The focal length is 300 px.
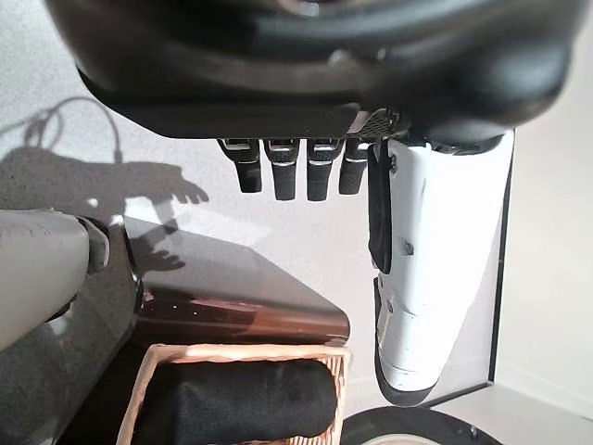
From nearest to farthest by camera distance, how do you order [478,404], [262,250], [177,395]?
[177,395] < [262,250] < [478,404]

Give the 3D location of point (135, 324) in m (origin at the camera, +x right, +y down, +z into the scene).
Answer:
(-0.138, 0.086, 0.244)

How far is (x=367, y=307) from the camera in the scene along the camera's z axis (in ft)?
3.400

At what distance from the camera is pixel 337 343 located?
0.408 metres

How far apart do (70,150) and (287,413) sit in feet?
1.691

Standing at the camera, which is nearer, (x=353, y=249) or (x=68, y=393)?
(x=68, y=393)

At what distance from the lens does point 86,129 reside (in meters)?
0.502

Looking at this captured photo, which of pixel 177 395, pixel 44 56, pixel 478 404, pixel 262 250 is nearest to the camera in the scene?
pixel 177 395

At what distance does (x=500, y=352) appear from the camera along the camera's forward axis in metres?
1.748

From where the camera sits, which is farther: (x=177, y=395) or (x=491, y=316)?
(x=491, y=316)

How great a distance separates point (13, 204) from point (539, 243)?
2.098 metres

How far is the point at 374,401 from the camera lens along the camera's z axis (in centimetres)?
110.7

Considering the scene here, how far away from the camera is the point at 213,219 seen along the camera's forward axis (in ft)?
2.171

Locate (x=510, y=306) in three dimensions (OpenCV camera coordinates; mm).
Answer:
(1193, 506, 1735)

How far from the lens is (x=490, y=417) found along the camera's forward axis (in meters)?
1.361

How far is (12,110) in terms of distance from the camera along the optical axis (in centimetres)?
44.5

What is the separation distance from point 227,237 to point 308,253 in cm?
25.0

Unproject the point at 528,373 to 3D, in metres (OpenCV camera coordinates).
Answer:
(1.197, 0.825, 1.598)

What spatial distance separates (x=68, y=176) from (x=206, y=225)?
251mm

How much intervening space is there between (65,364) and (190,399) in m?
0.423

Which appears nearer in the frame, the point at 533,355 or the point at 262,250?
the point at 262,250

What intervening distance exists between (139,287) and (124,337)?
0.043 metres

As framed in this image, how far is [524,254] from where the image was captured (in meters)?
1.702
